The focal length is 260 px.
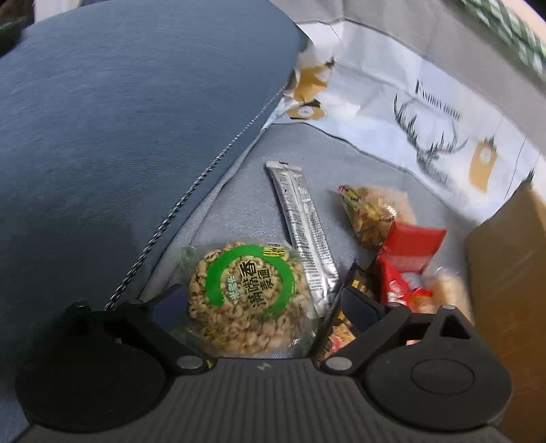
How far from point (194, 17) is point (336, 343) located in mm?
244

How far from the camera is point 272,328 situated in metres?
0.14

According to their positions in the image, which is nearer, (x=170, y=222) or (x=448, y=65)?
(x=170, y=222)

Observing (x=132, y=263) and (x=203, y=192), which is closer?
(x=132, y=263)

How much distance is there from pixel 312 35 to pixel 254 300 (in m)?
0.35

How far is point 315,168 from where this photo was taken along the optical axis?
0.28 meters

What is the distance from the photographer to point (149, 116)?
4.04 inches

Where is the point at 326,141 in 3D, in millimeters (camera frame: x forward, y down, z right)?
(317, -115, 80)

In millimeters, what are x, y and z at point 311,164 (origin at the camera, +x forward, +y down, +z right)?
(285, -74, 54)

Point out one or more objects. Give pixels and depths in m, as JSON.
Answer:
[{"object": "silver stick sachet", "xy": [300, 224], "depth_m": 0.230}, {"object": "round puffed-grain cake", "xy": [244, 296], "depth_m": 0.151}, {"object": "blue cushion", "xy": [119, 119], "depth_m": 0.087}]

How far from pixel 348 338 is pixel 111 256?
0.515ft

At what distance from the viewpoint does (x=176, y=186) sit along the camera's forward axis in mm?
158

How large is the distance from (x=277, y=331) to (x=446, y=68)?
0.54 metres

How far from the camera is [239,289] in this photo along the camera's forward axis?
153mm

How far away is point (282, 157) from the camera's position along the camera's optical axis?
28.4 cm

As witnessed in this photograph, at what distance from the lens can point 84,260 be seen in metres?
0.09

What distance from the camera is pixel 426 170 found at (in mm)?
358

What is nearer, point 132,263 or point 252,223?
point 132,263
